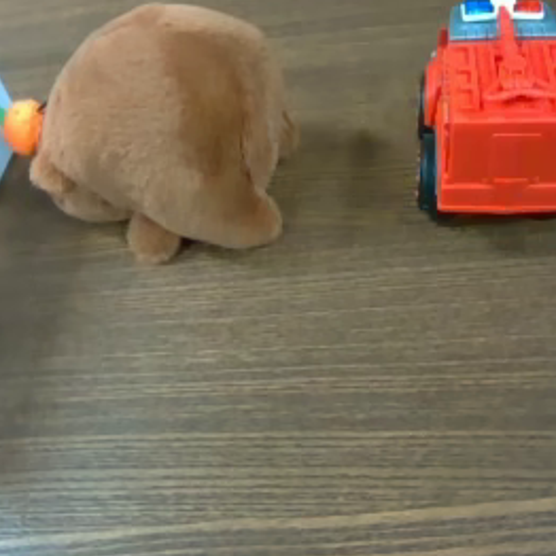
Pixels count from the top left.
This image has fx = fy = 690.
- the brown plush breadth (millimeters): 97
- the brown plush z distance from camera (millimeters): 255
- the truck camera distance (millimeters): 238
